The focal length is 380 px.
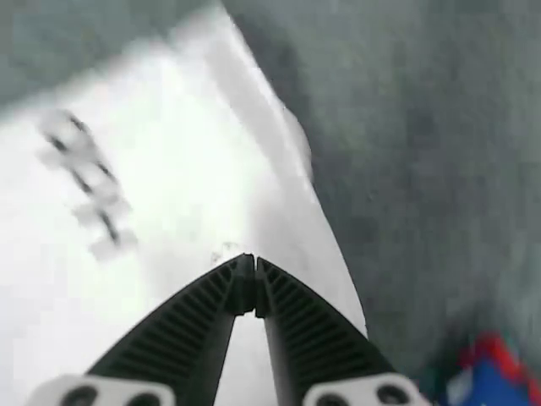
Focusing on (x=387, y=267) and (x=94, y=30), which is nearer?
(x=94, y=30)

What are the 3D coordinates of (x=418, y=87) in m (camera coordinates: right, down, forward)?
(0.060, -0.050, 0.165)

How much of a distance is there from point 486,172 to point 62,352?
0.199 meters

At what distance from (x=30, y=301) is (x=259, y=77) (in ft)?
0.419

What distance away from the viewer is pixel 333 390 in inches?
2.85

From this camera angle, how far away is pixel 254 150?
0.158 m

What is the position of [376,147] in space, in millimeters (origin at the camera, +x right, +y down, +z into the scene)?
(42, -24, 166)

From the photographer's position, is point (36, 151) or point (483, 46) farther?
point (483, 46)

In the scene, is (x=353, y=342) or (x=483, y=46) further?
(x=483, y=46)

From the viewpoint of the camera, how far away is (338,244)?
0.169 m

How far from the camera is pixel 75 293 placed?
154mm

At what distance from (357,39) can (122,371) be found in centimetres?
14.4

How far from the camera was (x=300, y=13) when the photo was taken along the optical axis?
15.3 centimetres

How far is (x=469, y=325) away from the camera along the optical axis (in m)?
0.186

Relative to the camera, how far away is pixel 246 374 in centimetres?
17.0

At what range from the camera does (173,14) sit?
0.146 metres

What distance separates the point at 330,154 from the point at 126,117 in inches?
3.28

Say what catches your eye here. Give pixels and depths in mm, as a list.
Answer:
- white shirt [128,212]: 153 mm
